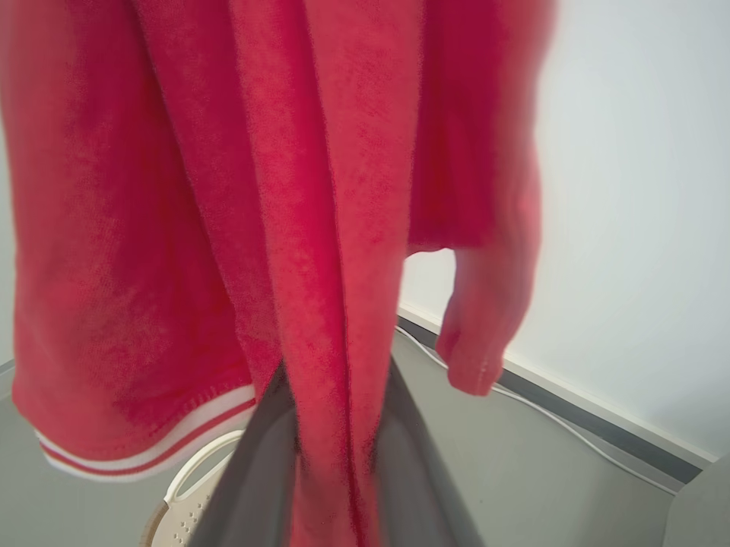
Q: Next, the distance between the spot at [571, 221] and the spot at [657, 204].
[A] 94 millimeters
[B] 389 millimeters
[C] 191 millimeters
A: A
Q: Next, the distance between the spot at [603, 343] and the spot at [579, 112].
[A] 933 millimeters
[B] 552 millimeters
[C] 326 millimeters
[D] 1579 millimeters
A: C
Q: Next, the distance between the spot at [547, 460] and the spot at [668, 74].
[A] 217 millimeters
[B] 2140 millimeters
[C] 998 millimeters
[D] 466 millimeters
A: D
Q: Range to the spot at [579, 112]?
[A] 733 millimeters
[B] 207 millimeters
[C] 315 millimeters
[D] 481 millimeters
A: D
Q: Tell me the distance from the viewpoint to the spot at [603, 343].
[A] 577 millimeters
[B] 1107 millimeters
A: A
